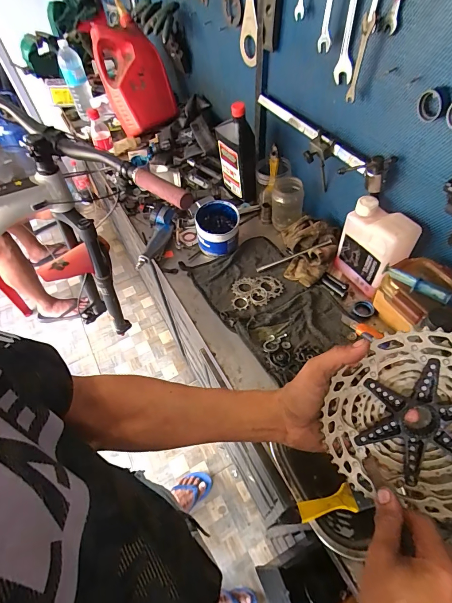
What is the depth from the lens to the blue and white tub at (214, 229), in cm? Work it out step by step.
Opposite edges: (217, 200), (217, 257)
Real size across the view ≈ 13.5 cm
Apparent size = 257 - 200 = 57 px
Focal length ≈ 320 px
Distance = focal length × real size / apparent size = 320 × 13.5 / 57 = 75.8 cm
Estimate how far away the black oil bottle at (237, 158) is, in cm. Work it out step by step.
Opposite edges: (234, 102), (250, 203)
Real size across the view ≈ 25.8 cm
Apparent size = √((250 - 234)² + (203 - 102)²) = 102 px
Distance = focal length × real size / apparent size = 320 × 25.8 / 102 = 80.9 cm
